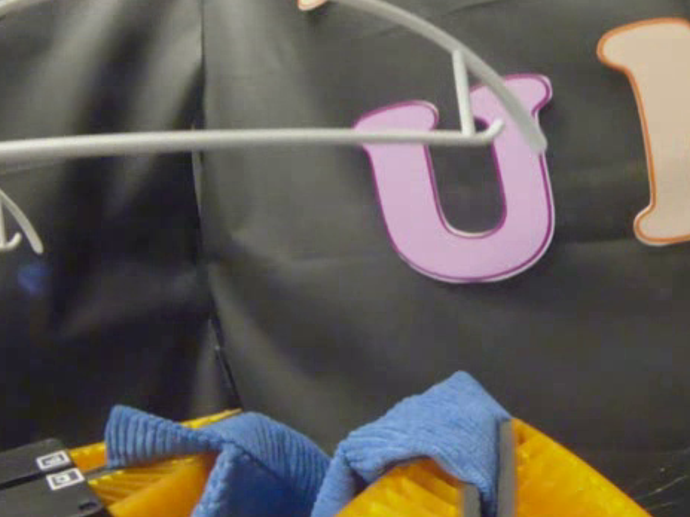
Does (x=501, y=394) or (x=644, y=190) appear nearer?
(x=644, y=190)

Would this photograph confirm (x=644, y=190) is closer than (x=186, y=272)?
Yes

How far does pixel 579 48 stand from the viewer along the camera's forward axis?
46.7 centimetres

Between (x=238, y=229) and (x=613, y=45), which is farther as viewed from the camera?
(x=238, y=229)

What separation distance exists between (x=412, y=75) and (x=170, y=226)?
0.48 metres

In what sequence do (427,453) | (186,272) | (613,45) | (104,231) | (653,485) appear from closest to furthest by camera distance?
(427,453) → (613,45) → (653,485) → (104,231) → (186,272)

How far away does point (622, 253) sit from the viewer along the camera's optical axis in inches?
19.09

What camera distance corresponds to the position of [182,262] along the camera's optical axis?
0.78 m

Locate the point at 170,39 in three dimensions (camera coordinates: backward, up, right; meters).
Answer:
(-0.753, 0.437, -0.359)

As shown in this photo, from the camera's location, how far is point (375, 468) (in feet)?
0.39

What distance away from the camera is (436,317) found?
2.067 feet

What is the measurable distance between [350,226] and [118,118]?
44.6 cm

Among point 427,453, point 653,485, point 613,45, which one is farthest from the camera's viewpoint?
point 653,485

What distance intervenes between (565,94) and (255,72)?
528mm

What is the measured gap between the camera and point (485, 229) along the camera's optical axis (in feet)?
1.92

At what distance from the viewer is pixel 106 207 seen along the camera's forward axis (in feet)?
2.30

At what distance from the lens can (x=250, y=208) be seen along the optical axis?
0.76 m

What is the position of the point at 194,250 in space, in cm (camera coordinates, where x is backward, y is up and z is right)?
(-80.1, 1.2, -26.8)

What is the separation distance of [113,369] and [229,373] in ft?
0.71

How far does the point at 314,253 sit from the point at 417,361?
9.26 inches

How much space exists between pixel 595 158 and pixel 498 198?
0.14m

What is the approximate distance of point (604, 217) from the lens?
1.608 feet

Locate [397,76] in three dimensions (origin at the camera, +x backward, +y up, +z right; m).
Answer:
(-0.628, 0.293, 0.063)
